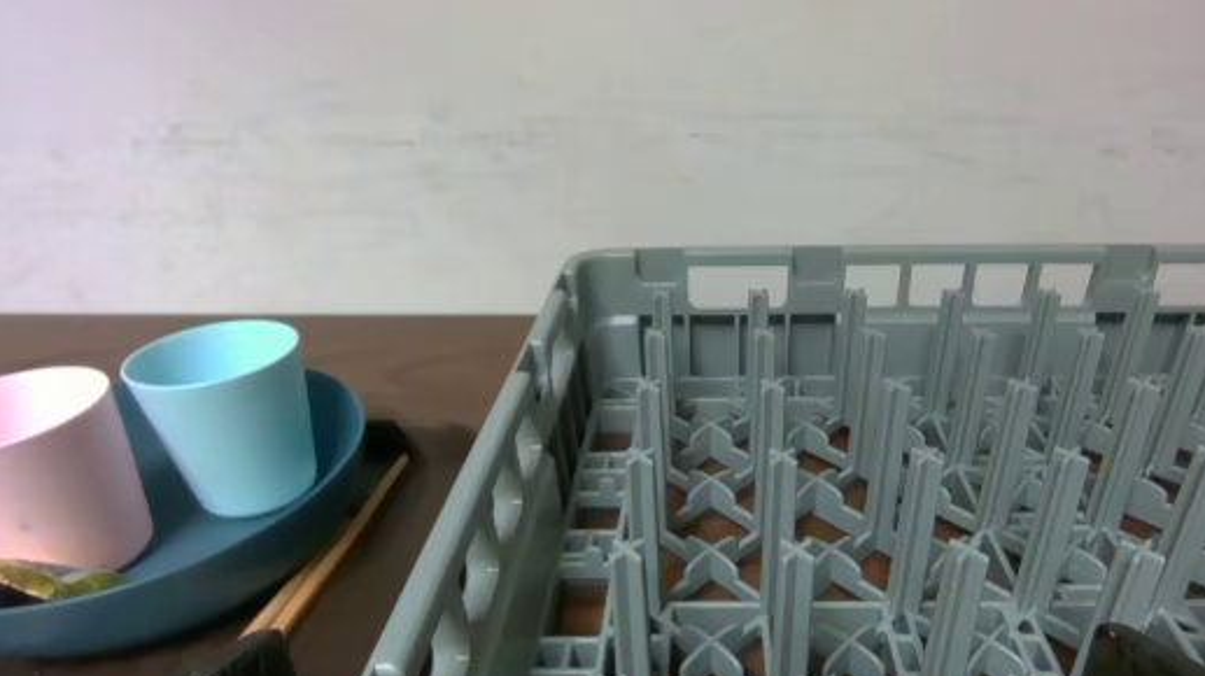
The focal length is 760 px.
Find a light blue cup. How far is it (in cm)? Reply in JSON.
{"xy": [224, 430], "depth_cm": 34.5}
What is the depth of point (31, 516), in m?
0.316
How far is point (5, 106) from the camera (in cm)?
56.0
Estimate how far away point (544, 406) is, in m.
0.340
